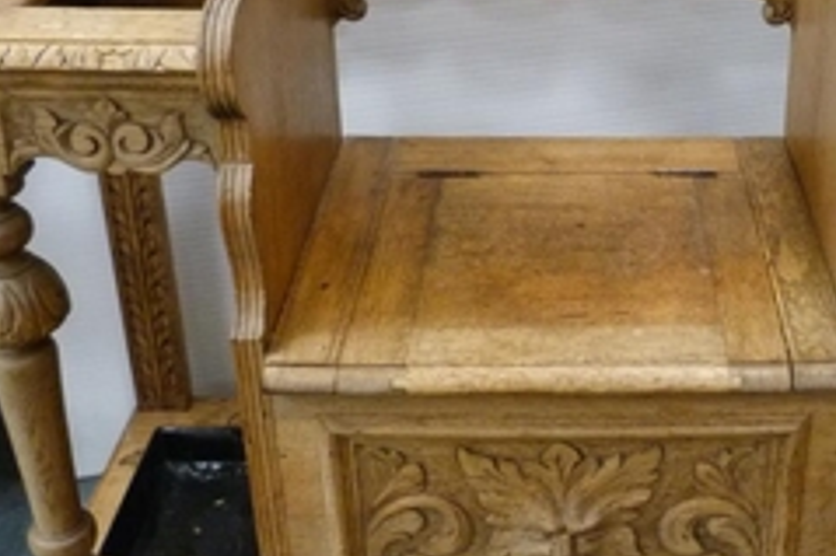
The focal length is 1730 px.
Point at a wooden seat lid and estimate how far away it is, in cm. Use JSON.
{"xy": [561, 274], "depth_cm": 155.7}
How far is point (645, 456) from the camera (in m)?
1.480
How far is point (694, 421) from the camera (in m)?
1.461
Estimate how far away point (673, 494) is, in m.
1.504
